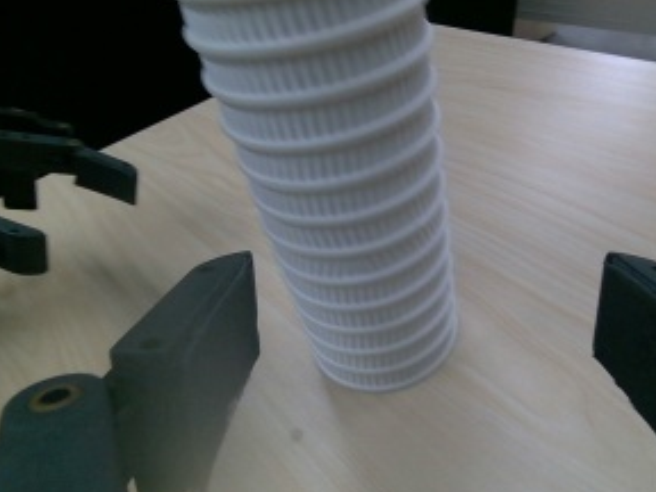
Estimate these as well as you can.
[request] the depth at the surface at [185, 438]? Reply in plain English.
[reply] Looking through the camera, the surface at [185, 438] is about 0.072 m away.
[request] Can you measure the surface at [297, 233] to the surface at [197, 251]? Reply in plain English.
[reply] The Euclidean distance from the surface at [297, 233] to the surface at [197, 251] measures 0.191 m.
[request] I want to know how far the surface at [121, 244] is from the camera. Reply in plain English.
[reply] The distance between the lens and the surface at [121, 244] is 0.384 m.
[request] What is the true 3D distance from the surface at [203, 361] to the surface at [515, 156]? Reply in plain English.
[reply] The direct distance between the surface at [203, 361] and the surface at [515, 156] works out to 0.336 m.
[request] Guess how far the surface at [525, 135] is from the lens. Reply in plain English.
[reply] In this image, the depth of the surface at [525, 135] is roughly 0.377 m.
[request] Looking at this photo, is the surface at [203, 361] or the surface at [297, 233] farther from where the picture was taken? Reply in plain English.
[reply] Comparing how far the surface at [203, 361] and the surface at [297, 233] are from the camera, the farther is the surface at [297, 233].
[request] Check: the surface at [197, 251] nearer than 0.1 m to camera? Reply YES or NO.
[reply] NO.
